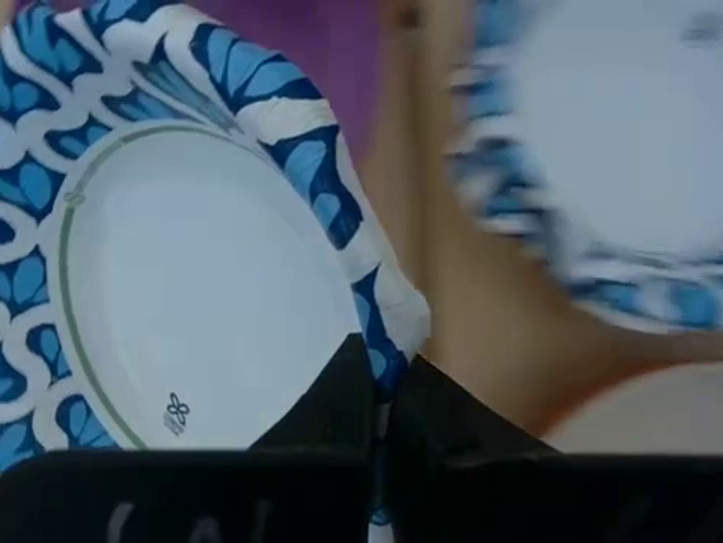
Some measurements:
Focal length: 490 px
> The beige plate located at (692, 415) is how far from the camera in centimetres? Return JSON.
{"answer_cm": 24.3}
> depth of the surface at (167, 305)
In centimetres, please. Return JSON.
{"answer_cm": 14.9}
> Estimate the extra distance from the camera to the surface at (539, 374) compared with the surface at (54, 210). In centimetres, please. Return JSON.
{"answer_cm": 8.7}
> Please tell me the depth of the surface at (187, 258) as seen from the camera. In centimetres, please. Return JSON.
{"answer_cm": 14.3}
